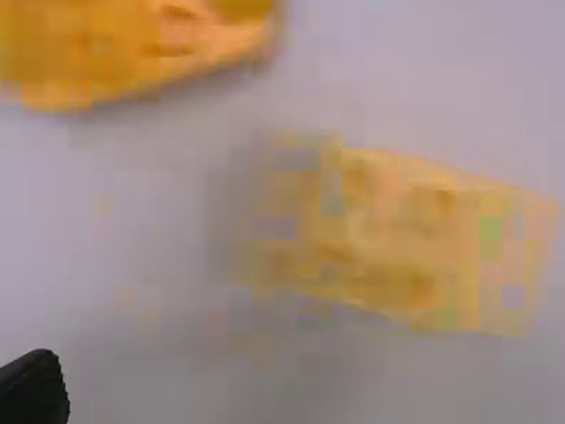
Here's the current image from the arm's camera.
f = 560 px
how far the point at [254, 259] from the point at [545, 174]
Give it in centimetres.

They're about 7.4 centimetres apart.

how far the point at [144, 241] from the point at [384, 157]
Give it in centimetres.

They're about 6.1 centimetres apart.

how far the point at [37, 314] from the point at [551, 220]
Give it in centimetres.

They're about 12.6 centimetres apart.

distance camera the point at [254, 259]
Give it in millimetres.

It's roughly 136 millimetres from the lens.

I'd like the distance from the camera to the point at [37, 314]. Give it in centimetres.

The point at [37, 314] sits about 13.8 centimetres away.

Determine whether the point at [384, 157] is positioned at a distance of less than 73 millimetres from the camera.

no

